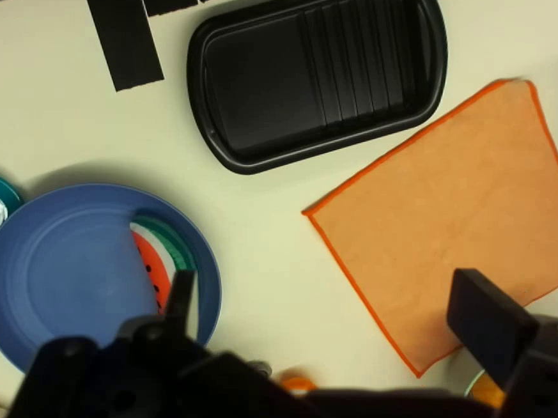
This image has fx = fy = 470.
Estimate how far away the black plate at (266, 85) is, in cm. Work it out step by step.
Physical size ≈ 25.6 cm
Edge pixels: (190, 107), (446, 33)
Size in the image = √((446 - 190)² + (107 - 33)²) = 266 px
Distance from the camera = focal length × physical size / size in the image = 470 × 25.6 / 266 = 45.2 cm
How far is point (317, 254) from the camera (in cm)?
54.5
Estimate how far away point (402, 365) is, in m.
0.605
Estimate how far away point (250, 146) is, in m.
0.496
